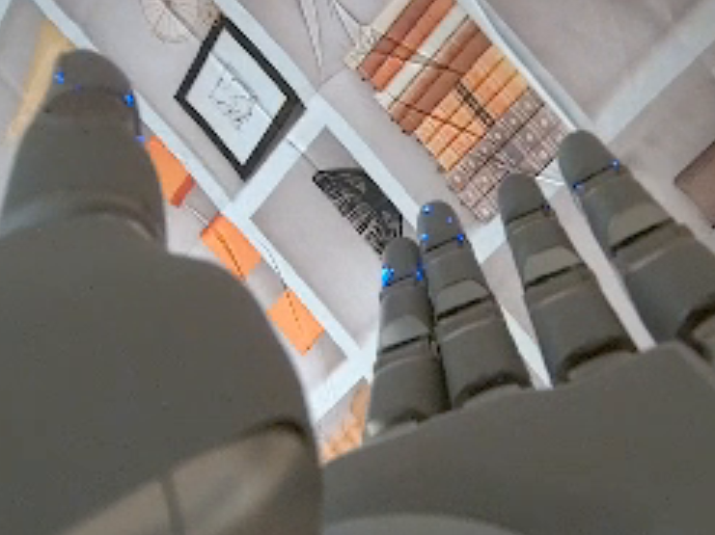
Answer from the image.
Give the depth of the spot at pixel column 366, row 189 relative to the camera. Give it in millimeters. 592
Which one is more in the foreground, the spot at pixel column 238, row 4 or the spot at pixel column 641, row 148? spot at pixel column 641, row 148
Can you tell how far the spot at pixel column 198, row 108 is from the camera? Give it in millimeters. 632
I want to know how far the spot at pixel column 366, row 189 is from the spot at pixel column 551, row 91. Give it in millimeters. 183
Where along the depth axis is the spot at pixel column 409, row 4, counting from the camera? Give it in millimeters. 531
